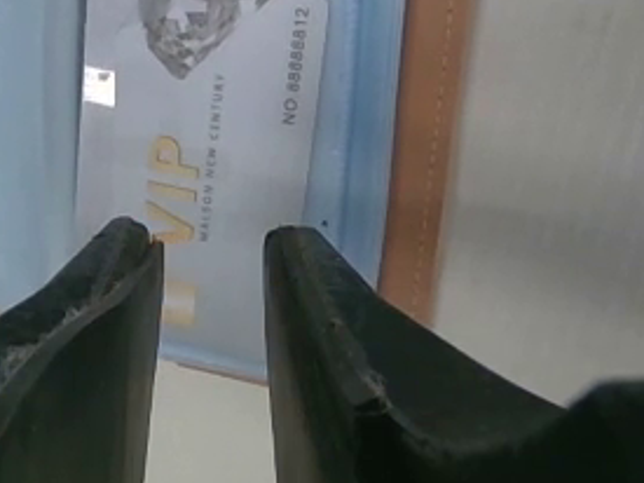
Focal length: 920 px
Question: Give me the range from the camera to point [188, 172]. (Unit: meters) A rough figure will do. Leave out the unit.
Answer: 0.21

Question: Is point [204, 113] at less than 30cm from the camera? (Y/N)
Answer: Y

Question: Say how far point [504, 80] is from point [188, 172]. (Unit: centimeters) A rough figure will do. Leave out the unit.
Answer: 7

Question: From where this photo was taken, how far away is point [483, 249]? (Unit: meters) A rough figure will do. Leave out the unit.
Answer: 0.20

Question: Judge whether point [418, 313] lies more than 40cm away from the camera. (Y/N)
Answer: N

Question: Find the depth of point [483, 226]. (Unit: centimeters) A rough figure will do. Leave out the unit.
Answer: 20

